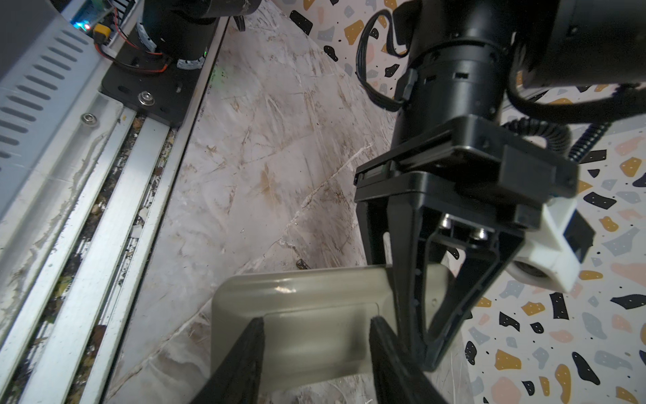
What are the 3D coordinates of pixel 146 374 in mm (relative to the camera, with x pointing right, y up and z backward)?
(-139, -133, -184)

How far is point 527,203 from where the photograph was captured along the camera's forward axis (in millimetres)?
96

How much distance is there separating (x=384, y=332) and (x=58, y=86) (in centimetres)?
30.8

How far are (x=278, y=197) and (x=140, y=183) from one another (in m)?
0.15

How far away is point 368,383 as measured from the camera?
0.34 m

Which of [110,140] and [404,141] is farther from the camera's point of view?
[110,140]

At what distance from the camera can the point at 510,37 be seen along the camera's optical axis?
125 mm

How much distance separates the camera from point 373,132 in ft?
1.89

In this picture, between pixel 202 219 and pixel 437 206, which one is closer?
pixel 437 206

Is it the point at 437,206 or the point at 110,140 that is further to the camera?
the point at 110,140

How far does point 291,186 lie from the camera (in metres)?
0.34

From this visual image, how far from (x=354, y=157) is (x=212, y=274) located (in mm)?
349

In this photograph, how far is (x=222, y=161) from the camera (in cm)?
28.1

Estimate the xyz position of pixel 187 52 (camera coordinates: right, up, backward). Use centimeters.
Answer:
(-14.8, 15.6, -25.8)

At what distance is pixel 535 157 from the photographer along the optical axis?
9.1 centimetres

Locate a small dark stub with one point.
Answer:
(303,264)

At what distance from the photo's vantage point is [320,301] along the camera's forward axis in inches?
4.14

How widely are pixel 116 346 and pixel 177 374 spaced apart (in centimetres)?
5.3
